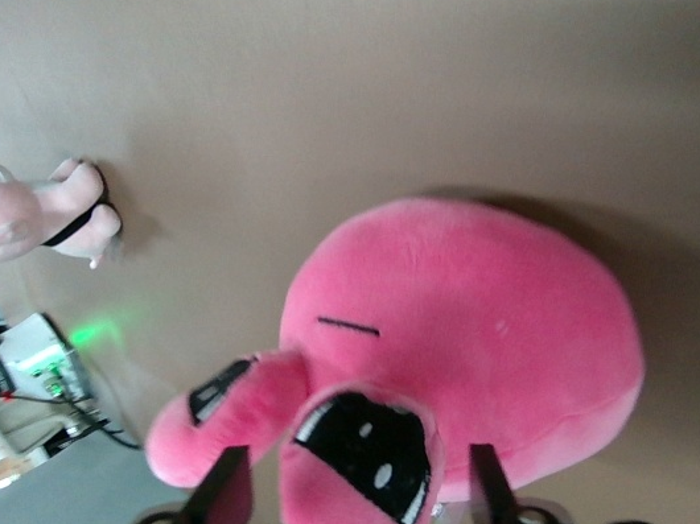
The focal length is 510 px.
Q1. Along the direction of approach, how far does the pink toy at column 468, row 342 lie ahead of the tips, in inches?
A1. about 1.7 inches

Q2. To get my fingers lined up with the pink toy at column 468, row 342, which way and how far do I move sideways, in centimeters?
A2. 4.1 centimeters to the right

